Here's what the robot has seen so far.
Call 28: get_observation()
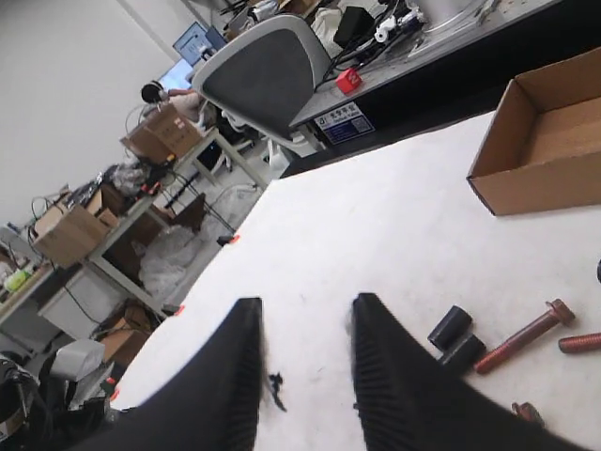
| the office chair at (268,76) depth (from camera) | 128 cm. |
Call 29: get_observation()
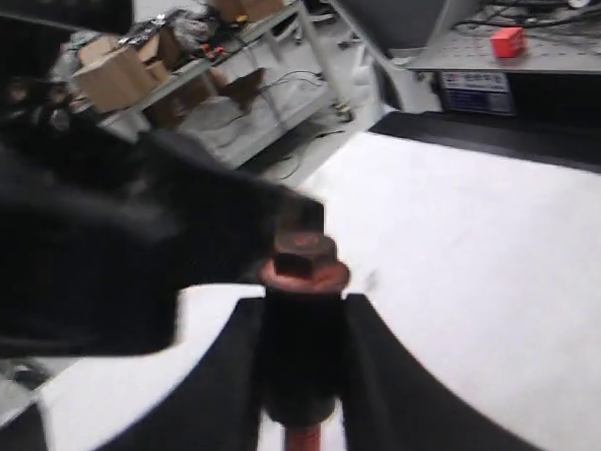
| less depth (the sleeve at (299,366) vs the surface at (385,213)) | The sleeve at (299,366). |
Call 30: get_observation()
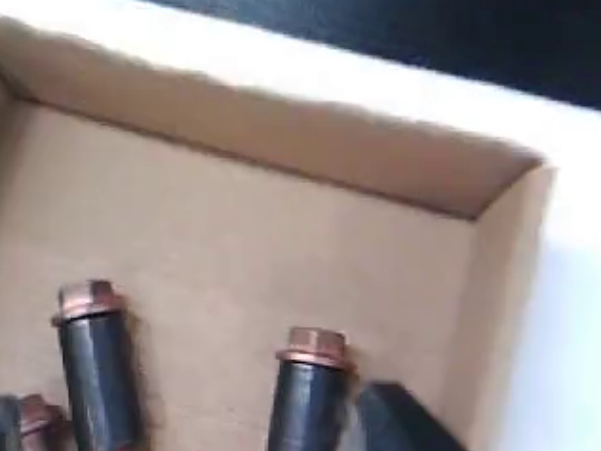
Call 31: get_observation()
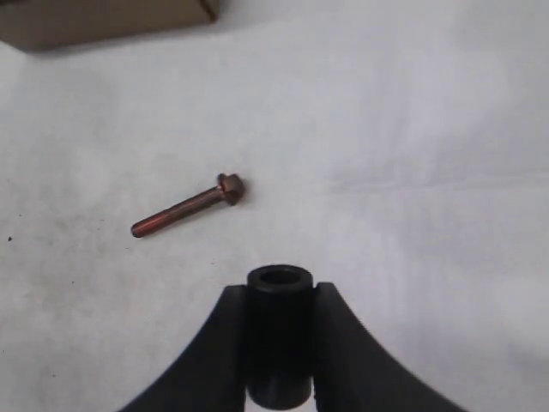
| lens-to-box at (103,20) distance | 26 cm. |
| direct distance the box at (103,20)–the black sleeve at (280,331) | 24 cm. |
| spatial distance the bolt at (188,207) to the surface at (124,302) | 7 cm. |
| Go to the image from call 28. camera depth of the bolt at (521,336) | 31 cm. |
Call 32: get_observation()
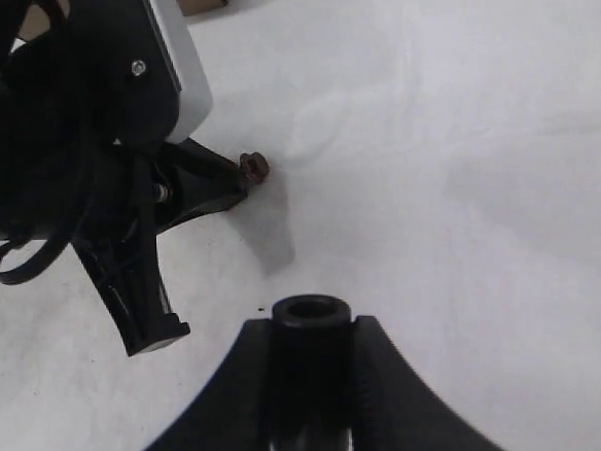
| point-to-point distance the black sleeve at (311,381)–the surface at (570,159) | 20 cm. |
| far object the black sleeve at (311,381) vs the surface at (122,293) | The surface at (122,293). |
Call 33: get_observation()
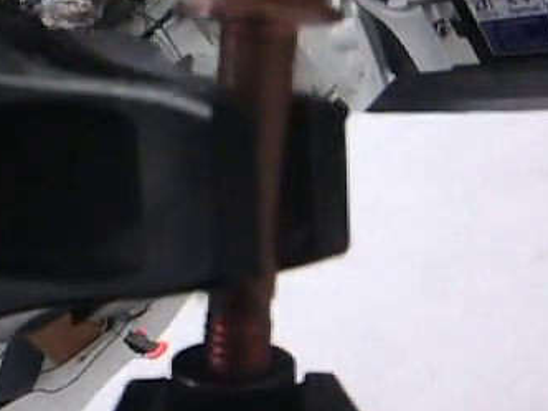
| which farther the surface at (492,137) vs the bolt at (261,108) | The surface at (492,137). |
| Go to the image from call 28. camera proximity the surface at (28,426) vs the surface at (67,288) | The surface at (28,426). |
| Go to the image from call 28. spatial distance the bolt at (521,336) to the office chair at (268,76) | 109 cm. |
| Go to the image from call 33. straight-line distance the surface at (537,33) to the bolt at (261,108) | 70 cm. |
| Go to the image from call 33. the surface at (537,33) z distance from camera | 74 cm. |
